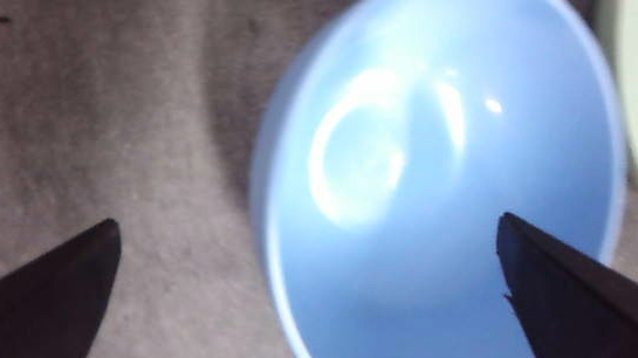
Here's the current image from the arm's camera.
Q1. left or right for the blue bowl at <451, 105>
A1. Right.

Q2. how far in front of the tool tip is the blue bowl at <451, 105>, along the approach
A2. Around 8.9 cm.

